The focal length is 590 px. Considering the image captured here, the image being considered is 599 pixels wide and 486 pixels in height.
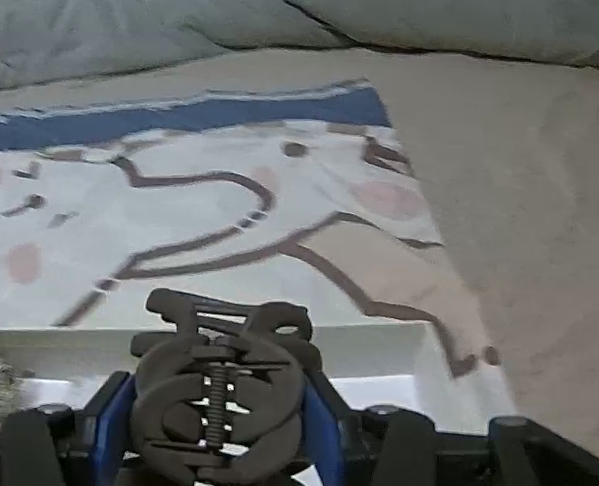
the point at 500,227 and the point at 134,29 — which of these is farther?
the point at 134,29

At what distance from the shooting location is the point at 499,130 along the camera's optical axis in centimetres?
63.4

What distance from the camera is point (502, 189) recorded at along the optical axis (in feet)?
1.826

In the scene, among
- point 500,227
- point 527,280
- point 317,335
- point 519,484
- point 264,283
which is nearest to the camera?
point 519,484

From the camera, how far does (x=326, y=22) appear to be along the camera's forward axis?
0.729 meters

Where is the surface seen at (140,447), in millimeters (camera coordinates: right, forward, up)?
(-33, 115, -43)

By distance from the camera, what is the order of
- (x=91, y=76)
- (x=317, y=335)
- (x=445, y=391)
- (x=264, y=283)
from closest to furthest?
(x=445, y=391)
(x=317, y=335)
(x=264, y=283)
(x=91, y=76)

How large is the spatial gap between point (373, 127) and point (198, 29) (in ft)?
0.934

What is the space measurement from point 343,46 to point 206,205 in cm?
37.8

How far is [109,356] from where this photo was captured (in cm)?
34.5

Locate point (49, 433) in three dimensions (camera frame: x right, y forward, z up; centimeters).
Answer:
(-3.9, 8.4, -3.1)

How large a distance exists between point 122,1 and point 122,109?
17.2cm

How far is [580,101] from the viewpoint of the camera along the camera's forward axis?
705mm

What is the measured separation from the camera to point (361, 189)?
50.7 cm

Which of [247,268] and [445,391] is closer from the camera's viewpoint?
[445,391]

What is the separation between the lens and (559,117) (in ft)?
2.199

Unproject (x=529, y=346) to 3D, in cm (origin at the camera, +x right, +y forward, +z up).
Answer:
(17.8, 42.5, -7.9)

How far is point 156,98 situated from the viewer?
0.642m

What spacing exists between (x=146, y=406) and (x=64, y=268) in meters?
0.349

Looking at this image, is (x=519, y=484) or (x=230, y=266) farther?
(x=230, y=266)

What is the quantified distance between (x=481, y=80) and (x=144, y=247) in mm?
496

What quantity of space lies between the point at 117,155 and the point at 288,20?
1.037 ft

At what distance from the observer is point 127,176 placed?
1.680ft
